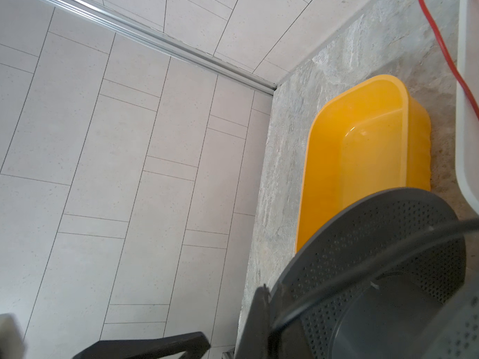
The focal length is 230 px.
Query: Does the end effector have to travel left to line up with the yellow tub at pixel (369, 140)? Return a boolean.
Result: false
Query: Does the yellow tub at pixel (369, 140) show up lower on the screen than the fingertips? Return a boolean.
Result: False.
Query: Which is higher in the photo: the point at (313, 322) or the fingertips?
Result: In the photo, the fingertips appear higher than the point at (313, 322).
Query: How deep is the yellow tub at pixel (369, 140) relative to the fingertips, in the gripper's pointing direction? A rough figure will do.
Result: 10 in along the approach axis.
